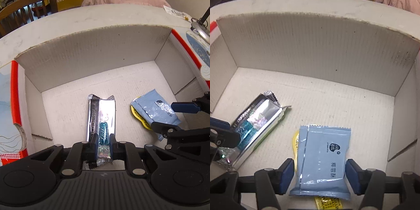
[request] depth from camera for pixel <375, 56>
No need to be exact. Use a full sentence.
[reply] The photo places pixel <375, 56> at a depth of 191 millimetres.
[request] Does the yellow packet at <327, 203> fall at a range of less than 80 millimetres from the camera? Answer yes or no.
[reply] no
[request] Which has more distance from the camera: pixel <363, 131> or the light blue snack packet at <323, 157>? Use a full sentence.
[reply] Looking at the light blue snack packet at <323, 157> and pixel <363, 131>, the one further back is pixel <363, 131>.
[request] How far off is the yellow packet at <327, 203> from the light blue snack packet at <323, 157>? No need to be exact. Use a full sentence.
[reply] The 3D distance between the light blue snack packet at <323, 157> and the yellow packet at <327, 203> comes to 52 millimetres.
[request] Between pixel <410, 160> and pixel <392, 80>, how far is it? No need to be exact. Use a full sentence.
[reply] Going straight from pixel <392, 80> to pixel <410, 160> covers 123 millimetres.
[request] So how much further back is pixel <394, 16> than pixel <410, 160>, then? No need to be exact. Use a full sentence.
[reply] With pixel <410, 160> set to zero depth, pixel <394, 16> sits at 244 millimetres.
